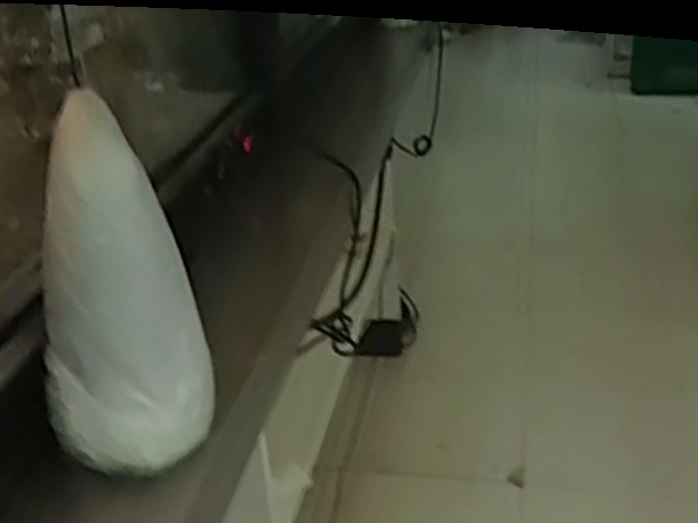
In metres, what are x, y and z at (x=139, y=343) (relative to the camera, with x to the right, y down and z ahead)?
(-0.178, 0.070, 0.762)

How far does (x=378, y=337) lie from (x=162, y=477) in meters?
1.665

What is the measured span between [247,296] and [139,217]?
0.736m

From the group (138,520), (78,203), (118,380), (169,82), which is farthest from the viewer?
(169,82)

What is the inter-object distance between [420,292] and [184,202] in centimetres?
160.5

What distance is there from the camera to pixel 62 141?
28.62 inches

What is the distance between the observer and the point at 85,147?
0.684 metres

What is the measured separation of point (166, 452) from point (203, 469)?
86mm

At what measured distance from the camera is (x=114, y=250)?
702mm

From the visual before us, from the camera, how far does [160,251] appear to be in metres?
0.744

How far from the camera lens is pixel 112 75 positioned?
1.713m

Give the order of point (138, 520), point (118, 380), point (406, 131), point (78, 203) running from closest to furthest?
point (78, 203) < point (118, 380) < point (138, 520) < point (406, 131)

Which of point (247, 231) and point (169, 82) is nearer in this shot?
point (247, 231)

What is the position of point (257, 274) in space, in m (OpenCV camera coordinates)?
(-0.149, 0.021, 1.456)

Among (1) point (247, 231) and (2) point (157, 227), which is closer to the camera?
(2) point (157, 227)

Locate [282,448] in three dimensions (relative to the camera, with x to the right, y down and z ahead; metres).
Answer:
(-0.108, 0.305, 1.459)

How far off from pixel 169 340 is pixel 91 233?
14.1cm

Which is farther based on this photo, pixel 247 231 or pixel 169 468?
pixel 247 231

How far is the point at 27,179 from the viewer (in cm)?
101.0

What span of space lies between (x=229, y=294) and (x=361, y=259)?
2.432 feet

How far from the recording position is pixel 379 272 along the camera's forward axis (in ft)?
7.328

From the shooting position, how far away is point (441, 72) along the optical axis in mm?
2588

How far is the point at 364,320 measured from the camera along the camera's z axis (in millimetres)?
2409
